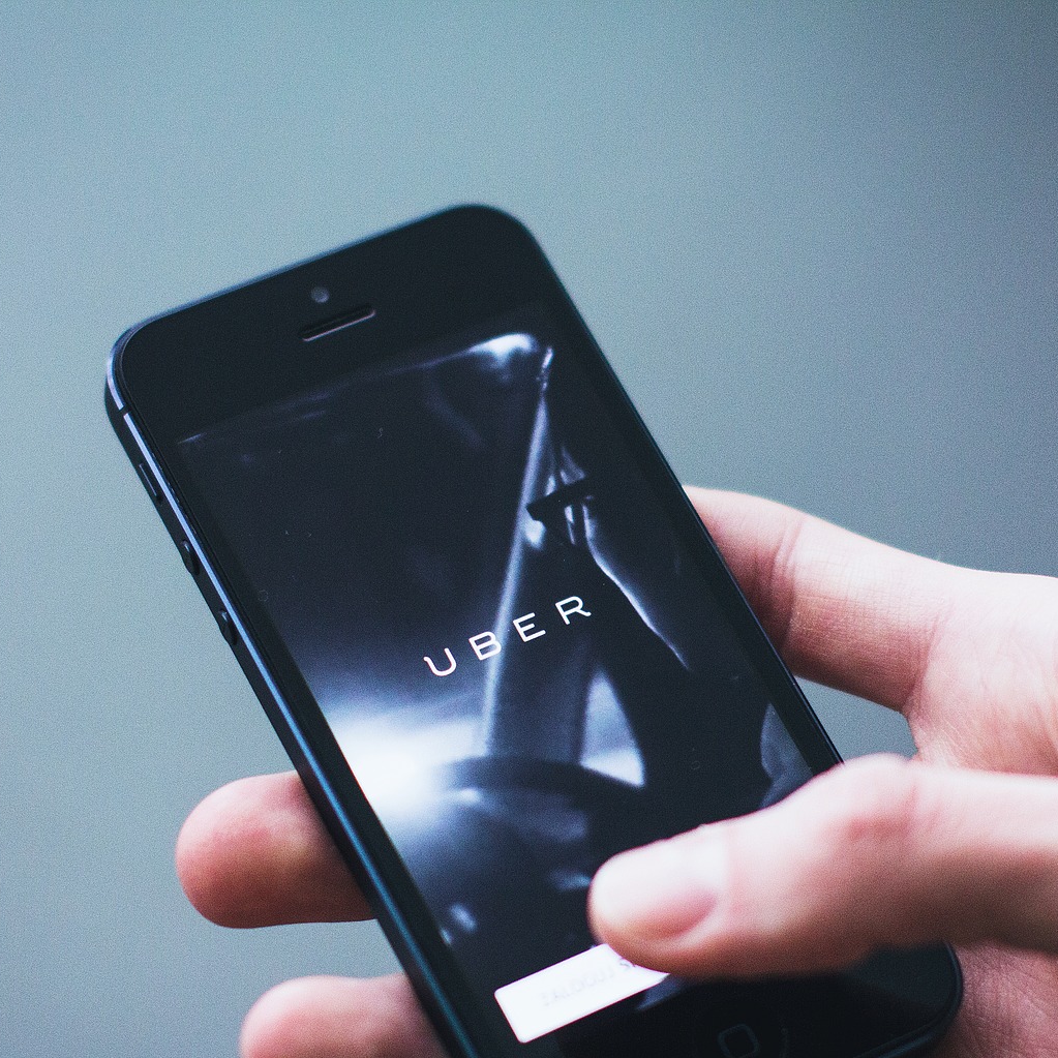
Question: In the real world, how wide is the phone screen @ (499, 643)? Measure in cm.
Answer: 4.8 centimetres

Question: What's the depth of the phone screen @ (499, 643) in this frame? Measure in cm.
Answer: 24.0 centimetres

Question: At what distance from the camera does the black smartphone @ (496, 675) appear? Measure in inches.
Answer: 9.4 inches

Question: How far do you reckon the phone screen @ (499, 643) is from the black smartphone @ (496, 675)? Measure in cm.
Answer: 0.4 centimetres

